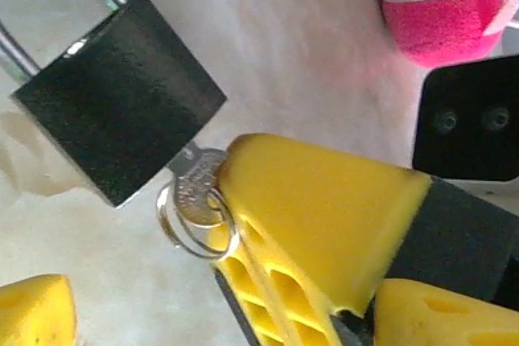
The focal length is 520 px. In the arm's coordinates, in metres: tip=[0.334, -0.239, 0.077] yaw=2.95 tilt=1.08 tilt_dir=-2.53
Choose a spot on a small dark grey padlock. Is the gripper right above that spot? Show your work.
Small dark grey padlock: pixel (126, 97)
Where the gripper would land: (24, 282)
Gap right in the picture ≈ -0.014 m, ignoring height (the point only appears right of the landing spot because of the viewpoint)
Gap up in the picture ≈ 0.038 m
Picture right, in the arm's axes = (cos(yaw), sin(yaw)) = (cos(2.95), sin(2.95)) = (-0.982, 0.190)
Picture up, in the arm's axes = (-sin(yaw), cos(yaw)) = (-0.190, -0.982)
Move = gap right · picture right + gap up · picture up = -0.014 · (-0.982, 0.190) + 0.038 · (-0.190, -0.982) = (0.007, -0.040) m
Goal = tip + move = (0.334, -0.239) + (0.007, -0.040) = (0.341, -0.279) m
Length of the move = √(0.007² + (-0.040)²) = 0.041 m
Lined up (within 0.02 m)? 0.041 ≥ 0.02, so no
